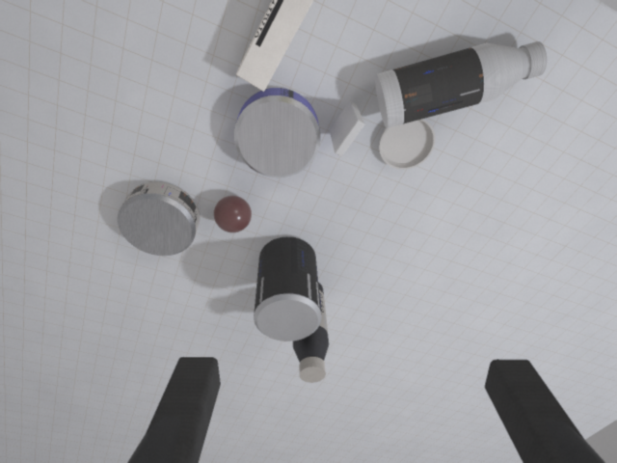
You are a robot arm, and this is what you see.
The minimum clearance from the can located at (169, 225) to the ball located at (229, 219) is 0.021 m.
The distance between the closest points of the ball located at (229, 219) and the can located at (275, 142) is 0.044 m.
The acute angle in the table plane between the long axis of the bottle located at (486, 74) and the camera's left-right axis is 15 deg.
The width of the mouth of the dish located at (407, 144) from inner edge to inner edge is 0.056 m.
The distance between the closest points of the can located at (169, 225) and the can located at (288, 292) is 0.083 m.
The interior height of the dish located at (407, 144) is 0.008 m.
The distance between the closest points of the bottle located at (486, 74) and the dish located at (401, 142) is 0.006 m.
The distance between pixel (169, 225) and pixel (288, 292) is 0.154 m.
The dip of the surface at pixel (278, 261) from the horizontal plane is 90 deg.
